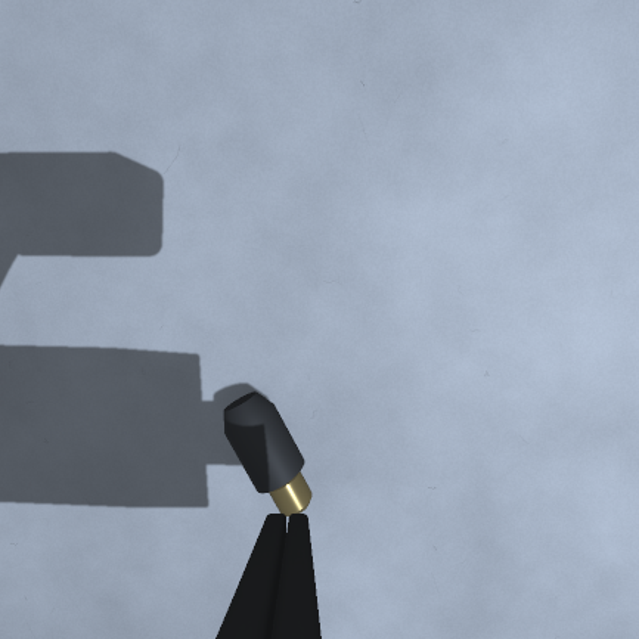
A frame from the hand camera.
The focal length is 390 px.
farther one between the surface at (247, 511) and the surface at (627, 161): The surface at (247, 511)
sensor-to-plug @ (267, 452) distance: 5.1 inches
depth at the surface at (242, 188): 5.4 inches
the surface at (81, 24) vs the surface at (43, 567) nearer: The surface at (81, 24)
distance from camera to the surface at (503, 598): 5.9 inches
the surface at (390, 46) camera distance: 4.9 inches
